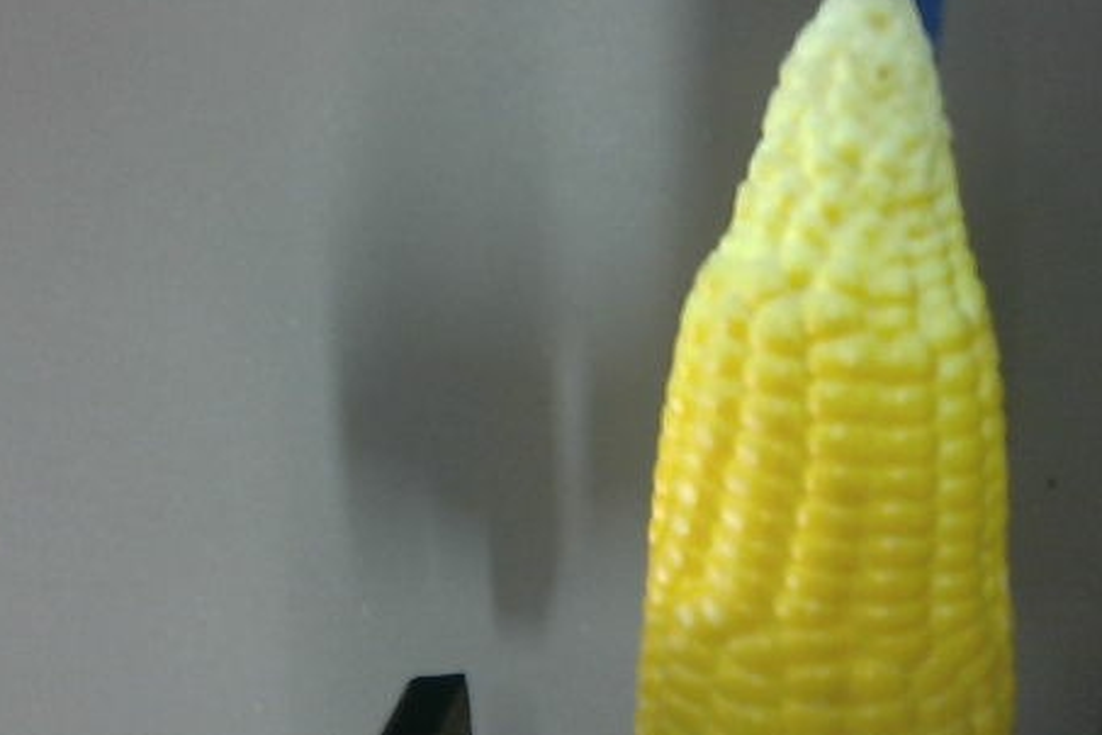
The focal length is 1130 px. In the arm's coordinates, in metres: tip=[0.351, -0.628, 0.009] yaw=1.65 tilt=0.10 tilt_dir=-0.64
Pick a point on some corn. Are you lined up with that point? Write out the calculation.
Corn: pixel (821, 526)
Spot straight below the gripper: (806, 646)
Offset right in the picture ≈ 0.002 m
Offset up in the picture ≈ 0.041 m
Picture right, in the arm's axes = (cos(yaw), sin(yaw)) = (cos(1.65), sin(1.65)) = (-0.079, 0.997)
Picture up, in the arm's axes = (-sin(yaw), cos(yaw)) = (-0.997, -0.079)
Move = offset right * picture right + offset up * picture up = 0.002 * (-0.079, 0.997) + 0.041 * (-0.997, -0.079) = (-0.041, -0.001) m
New position = tip + move = (0.351, -0.628) + (-0.041, -0.001) = (0.310, -0.629) m
Length of the move = sqrt((-0.041)^2 + (-0.001)^2) = 0.041 m
Lined up (within 0.02 m)? 0.041 >= 0.02, so no
